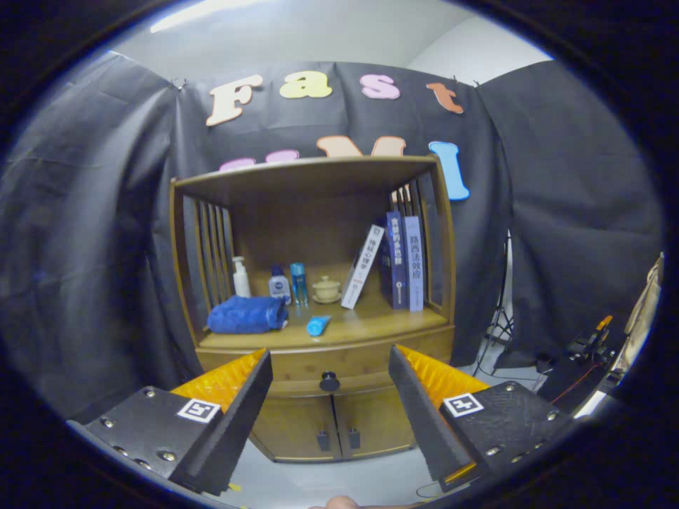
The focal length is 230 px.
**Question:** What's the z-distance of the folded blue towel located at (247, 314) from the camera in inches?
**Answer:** 17.7in

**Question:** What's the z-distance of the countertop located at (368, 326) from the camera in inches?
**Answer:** 18.4in

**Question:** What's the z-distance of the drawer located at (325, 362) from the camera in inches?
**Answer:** 15.5in

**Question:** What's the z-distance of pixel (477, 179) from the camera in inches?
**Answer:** 33.7in

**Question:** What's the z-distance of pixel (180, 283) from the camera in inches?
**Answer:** 14.9in

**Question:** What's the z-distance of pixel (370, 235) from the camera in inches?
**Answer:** 23.1in

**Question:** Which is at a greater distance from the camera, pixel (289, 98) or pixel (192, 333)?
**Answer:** Pixel (289, 98)

